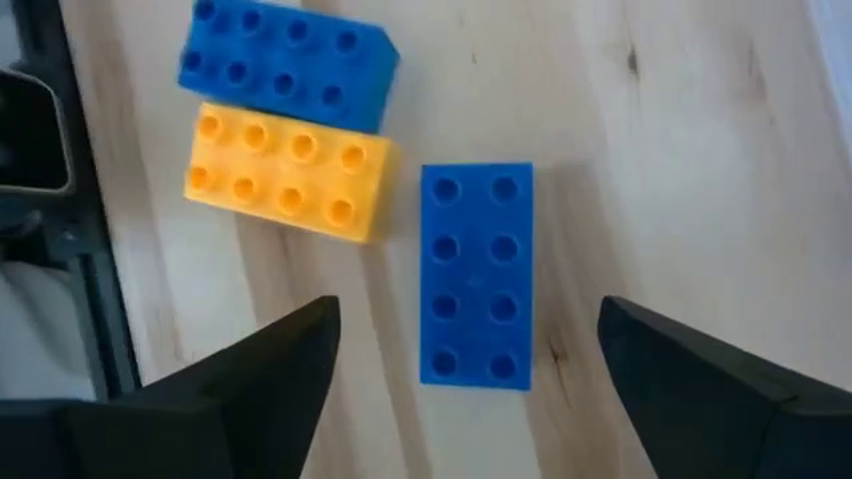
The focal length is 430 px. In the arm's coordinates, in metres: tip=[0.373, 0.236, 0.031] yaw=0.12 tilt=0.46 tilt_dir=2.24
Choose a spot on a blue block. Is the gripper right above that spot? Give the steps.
Blue block: pixel (475, 274)
Going straight down, the gripper lands at: (476, 312)
Error right in the image ≈ 0.000 m
Error up in the image ≈ 0.010 m
Image right, in the arm's axes = (cos(yaw), sin(yaw)) = (cos(0.12), sin(0.12)) = (0.993, 0.120)
Image up, in the arm's axes = (-sin(yaw), cos(yaw)) = (-0.120, 0.993)
Move = error right × image right + error up × image up = 0.000 × (0.993, 0.120) + 0.010 × (-0.120, 0.993) = (-0.001, 0.010) m
New position = tip + move = (0.373, 0.236) + (-0.001, 0.010) = (0.372, 0.246) m
Length of the move = √((-0.001)² + 0.010²) = 0.010 m
Lined up (within 0.02 m)? 0.010 < 0.02, so yes
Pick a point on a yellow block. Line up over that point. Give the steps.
Yellow block: pixel (288, 173)
Going straight down, the gripper lands at: (476, 312)
Error right in the image ≈ -0.054 m
Error up in the image ≈ 0.039 m
Image right, in the arm's axes = (cos(yaw), sin(yaw)) = (cos(0.12), sin(0.12)) = (0.993, 0.120)
Image up, in the arm's axes = (-sin(yaw), cos(yaw)) = (-0.120, 0.993)
Move = error right × image right + error up × image up = -0.054 × (0.993, 0.120) + 0.039 × (-0.120, 0.993) = (-0.058, 0.032) m
New position = tip + move = (0.373, 0.236) + (-0.058, 0.032) = (0.315, 0.268) m
Length of the move = √((-0.058)² + 0.032²) = 0.066 m
Already lined up (within 0.02 m)? 0.066 ≥ 0.02, so no
